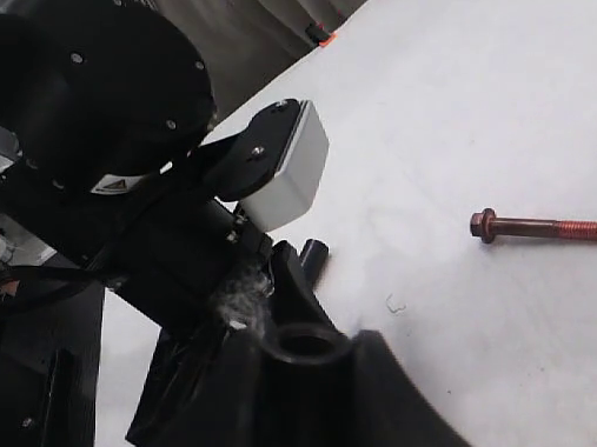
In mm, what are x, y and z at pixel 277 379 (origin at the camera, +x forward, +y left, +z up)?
(103, 4, -28)

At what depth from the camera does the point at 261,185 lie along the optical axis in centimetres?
20.8

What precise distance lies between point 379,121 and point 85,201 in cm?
30.5

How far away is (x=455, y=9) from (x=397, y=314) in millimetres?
326

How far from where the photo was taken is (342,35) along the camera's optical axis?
64.2 centimetres

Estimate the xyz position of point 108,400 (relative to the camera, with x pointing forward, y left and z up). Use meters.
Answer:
(0.461, 0.149, -0.139)

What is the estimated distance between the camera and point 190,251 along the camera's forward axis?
245 mm

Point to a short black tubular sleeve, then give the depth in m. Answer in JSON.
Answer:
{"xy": [304, 419], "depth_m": 0.104}

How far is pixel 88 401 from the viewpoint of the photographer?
47.8 cm

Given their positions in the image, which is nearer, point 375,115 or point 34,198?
point 34,198

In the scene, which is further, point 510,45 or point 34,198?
point 510,45

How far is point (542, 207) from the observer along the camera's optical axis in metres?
0.33

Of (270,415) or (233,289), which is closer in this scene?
(270,415)

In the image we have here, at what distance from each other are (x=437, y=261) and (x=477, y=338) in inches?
2.43

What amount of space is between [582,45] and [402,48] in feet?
0.59

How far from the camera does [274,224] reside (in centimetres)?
22.2

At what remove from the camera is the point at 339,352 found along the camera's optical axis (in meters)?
0.11

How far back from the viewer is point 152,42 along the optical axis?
21.7 centimetres
